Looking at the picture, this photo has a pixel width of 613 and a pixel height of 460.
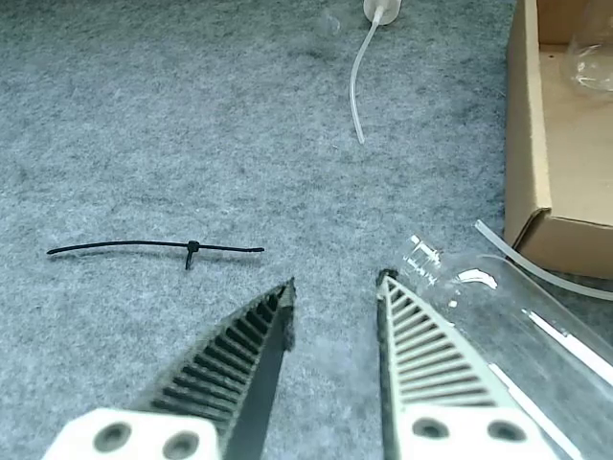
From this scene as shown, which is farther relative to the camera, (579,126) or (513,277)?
(579,126)

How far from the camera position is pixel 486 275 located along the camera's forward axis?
0.18 m

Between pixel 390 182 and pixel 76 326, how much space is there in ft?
0.53

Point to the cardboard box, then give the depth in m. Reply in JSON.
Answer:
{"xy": [526, 143], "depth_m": 0.177}

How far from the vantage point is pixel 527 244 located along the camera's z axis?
0.557ft

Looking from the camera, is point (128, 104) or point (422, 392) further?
point (128, 104)

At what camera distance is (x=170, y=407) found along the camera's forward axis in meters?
0.08

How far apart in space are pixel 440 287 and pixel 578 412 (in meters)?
0.07

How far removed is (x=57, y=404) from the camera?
178mm

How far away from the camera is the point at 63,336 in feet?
0.64

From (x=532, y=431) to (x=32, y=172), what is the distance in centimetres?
26.9

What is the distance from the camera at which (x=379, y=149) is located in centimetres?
22.7

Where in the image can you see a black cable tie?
(193, 246)

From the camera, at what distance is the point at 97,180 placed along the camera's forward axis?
0.24m

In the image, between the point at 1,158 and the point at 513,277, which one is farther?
the point at 1,158

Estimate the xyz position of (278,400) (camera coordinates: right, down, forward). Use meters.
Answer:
(-0.011, 0.067, 0.169)

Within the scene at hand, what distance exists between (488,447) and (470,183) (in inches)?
6.28

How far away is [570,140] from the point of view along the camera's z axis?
0.21 meters

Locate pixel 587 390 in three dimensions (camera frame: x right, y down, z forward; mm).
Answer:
(103, 59, 159)
